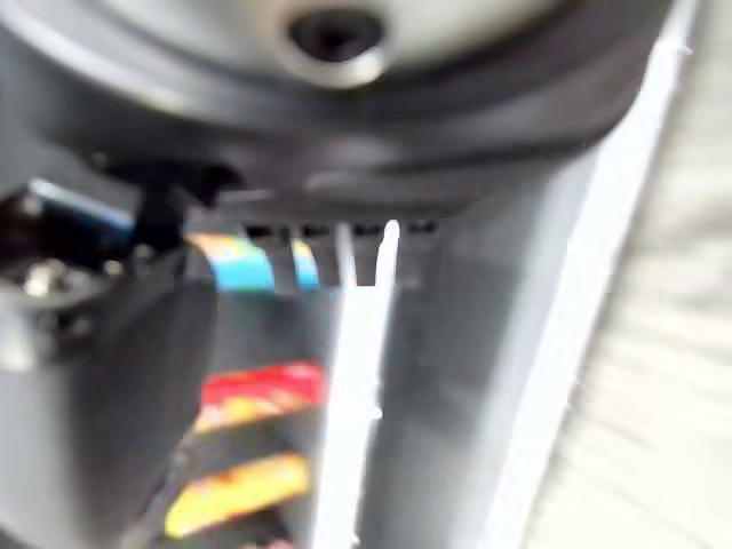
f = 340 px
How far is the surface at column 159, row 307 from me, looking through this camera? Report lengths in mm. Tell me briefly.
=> 77 millimetres.
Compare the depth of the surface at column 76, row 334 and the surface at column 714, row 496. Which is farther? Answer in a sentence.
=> The farther one is the surface at column 714, row 496.
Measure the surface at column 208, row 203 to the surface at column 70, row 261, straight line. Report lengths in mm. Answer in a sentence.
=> I'd say 31 millimetres.
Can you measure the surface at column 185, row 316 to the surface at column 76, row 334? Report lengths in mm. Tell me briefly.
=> Approximately 26 millimetres.
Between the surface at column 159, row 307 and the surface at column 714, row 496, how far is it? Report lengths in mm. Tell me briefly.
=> About 359 millimetres, straight-line.
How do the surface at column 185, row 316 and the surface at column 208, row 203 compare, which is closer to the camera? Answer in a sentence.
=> I'd say the surface at column 208, row 203.
